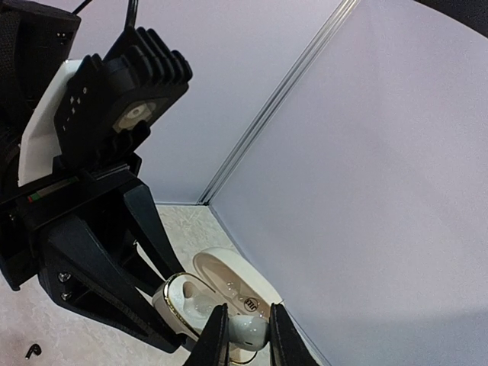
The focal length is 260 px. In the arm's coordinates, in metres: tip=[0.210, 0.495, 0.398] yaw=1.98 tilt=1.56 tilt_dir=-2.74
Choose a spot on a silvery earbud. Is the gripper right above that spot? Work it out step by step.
Silvery earbud: at (248, 329)
Where the gripper would land: (248, 315)
Offset right in the picture ≈ -0.001 m
Offset up in the picture ≈ -0.008 m
Picture right, in the arm's axes = (cos(yaw), sin(yaw)) = (cos(1.98), sin(1.98)) = (-0.398, 0.917)
Picture up, in the arm's axes = (-sin(yaw), cos(yaw)) = (-0.917, -0.398)
Move = offset right × picture right + offset up × picture up = -0.001 × (-0.398, 0.917) + (-0.008) × (-0.917, -0.398) = (0.008, 0.002) m
Target = tip + move = (0.210, 0.495) + (0.008, 0.002) = (0.218, 0.497) m
Distance to move = √(0.008² + 0.002²) = 0.008 m
Lined up (within 0.02 m)? 0.008 < 0.02, so yes
